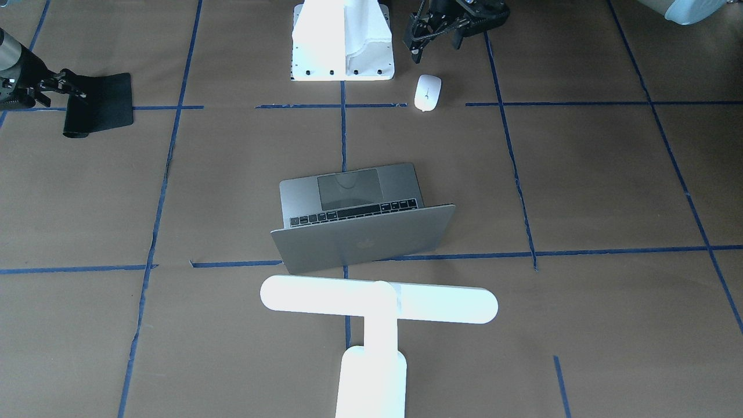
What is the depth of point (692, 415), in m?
0.747
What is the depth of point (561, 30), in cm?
113.8
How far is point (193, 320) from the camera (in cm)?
77.5
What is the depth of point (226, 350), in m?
0.753
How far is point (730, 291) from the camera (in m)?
0.846
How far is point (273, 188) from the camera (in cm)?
89.2
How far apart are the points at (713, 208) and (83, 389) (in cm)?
136.0
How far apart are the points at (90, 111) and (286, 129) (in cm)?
46.8
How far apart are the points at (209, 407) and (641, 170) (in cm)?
106.7
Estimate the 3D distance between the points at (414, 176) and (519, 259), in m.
0.290
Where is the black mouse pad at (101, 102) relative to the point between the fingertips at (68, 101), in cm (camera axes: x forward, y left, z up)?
5.2, -4.0, 1.3
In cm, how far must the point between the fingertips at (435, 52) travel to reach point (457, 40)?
4.7
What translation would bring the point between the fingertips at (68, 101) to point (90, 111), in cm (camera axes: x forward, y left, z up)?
4.2, -2.2, -1.1
